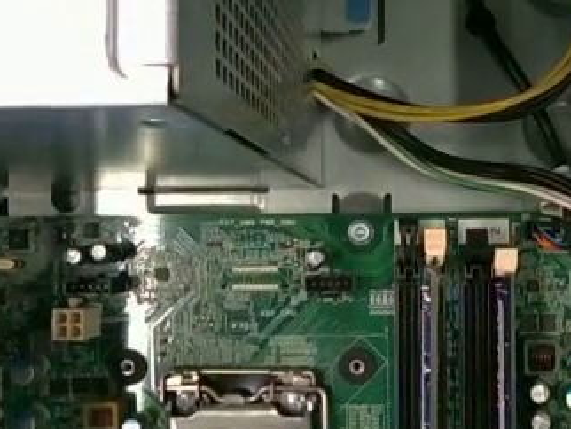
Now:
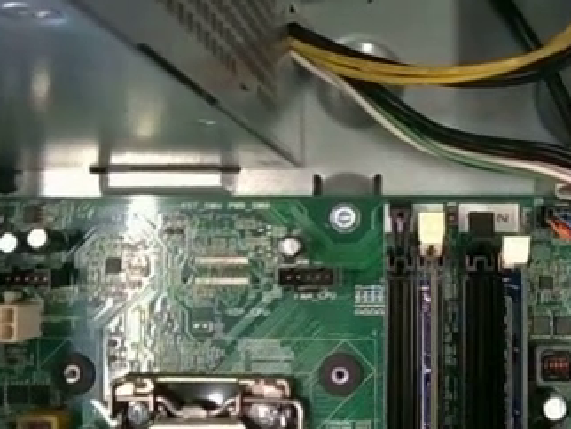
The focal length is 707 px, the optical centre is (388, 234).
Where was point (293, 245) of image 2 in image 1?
[317, 256]
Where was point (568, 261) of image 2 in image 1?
[551, 267]
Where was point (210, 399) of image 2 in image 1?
[246, 388]
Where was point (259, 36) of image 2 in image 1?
[291, 86]
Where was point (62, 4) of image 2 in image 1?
[189, 118]
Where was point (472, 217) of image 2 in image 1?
[469, 231]
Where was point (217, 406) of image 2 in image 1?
[252, 394]
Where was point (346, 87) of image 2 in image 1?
[361, 122]
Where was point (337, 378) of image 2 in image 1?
[355, 369]
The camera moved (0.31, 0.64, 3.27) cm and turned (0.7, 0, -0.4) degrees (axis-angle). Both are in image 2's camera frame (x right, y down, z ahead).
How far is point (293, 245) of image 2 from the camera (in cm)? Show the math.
In image 1: (317, 256)
Lens distortion: small
Without the rotation = (317, 256) rotated by (-0.7, 0, 0.4) degrees = (317, 264)
Shift in x = 317 − 293 = 24 px
Pixels from centre = 317 − 388 = -71 px
Depth = (focal length × move right − pixels from centre × move ahead) ÷ shift = (707 × 0.31 − (-71) × 3.27) ÷ 24 = (219.17 − (-232.17)) ÷ 24 = 451.34 ÷ 24 = 18.8 cm
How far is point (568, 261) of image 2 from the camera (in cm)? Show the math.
In image 1: (551, 267)
Lens distortion: small
Without the rotation = (551, 267) rotated by (-0.7, 0, 0.4) degrees = (551, 277)
Shift in x = 551 − 568 = -17 px
Pixels from centre = 551 − 388 = 163 px
Depth = (focal length × move right − pixels from centre × move ahead) ÷ shift = (707 × 0.31 − 163 × 3.27) ÷ (-17) = (219.17 − 533.01) ÷ (-17) = -313.84 ÷ (-17) = 18.5 cm
